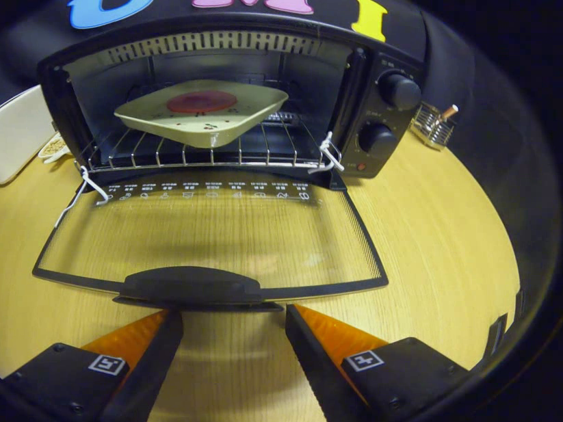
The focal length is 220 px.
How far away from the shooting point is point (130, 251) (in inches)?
6.23

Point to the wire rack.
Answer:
[198,152]

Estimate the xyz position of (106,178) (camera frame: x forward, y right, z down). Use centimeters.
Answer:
(19.6, -19.5, -4.7)

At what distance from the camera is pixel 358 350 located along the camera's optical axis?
0.08 metres

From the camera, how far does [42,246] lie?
0.13m

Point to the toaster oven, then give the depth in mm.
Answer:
[375, 124], 182 mm

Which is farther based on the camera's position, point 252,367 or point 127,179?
point 127,179

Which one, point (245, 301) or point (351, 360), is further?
point (245, 301)

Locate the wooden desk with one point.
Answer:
[443,241]

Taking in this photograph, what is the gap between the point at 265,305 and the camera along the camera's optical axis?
0.15m

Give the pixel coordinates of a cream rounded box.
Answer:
(9, 135)

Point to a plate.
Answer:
[202,110]

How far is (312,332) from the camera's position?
4.12 inches

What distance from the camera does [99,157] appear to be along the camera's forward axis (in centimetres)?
18.0

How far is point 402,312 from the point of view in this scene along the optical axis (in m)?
0.16

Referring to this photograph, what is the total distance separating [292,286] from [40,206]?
32.5 cm

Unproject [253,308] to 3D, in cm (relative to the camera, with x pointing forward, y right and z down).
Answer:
(14.7, -1.7, 8.1)

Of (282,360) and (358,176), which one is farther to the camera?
(358,176)

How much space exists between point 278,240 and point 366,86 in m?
0.17

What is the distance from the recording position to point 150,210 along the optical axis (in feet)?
0.62

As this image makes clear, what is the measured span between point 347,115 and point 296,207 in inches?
4.43

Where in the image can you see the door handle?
(190, 286)

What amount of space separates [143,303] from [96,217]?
123 mm
